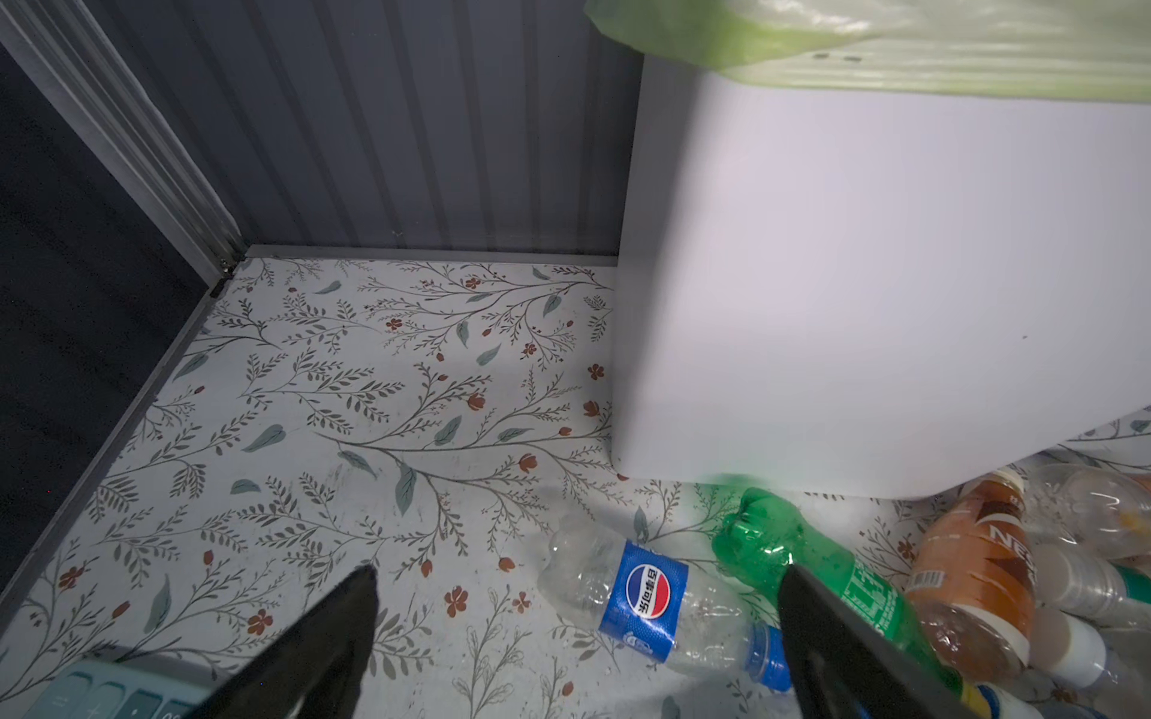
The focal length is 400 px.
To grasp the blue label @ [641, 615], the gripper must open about 0.040m.
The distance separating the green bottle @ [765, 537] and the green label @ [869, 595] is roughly 0.061m.
